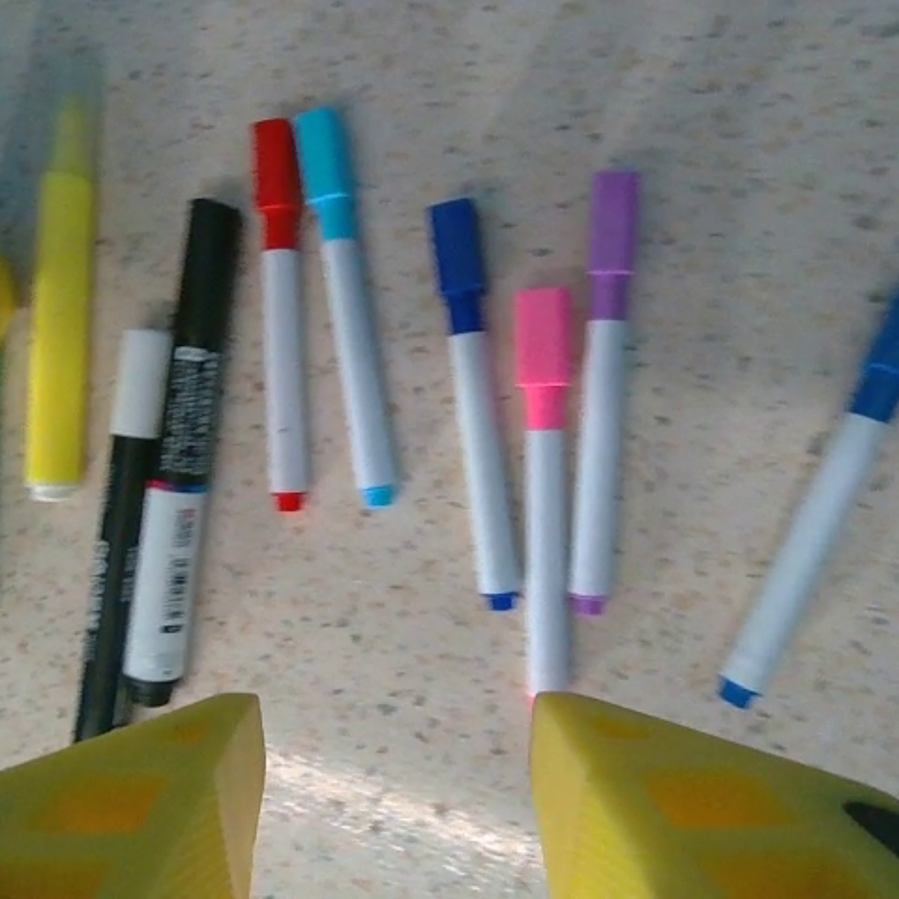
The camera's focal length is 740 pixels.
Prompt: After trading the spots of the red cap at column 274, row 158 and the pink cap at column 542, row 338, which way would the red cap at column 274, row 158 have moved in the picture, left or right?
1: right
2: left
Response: 1: right

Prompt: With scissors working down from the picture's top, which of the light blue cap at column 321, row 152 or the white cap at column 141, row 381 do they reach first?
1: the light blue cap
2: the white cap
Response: 1: the light blue cap

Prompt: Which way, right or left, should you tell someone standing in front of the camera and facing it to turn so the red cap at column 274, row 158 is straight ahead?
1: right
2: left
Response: 1: right

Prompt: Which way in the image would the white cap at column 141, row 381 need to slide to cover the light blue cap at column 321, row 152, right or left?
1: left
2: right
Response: 2: right

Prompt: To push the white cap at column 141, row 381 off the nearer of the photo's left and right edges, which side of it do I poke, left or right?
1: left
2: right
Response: 2: right

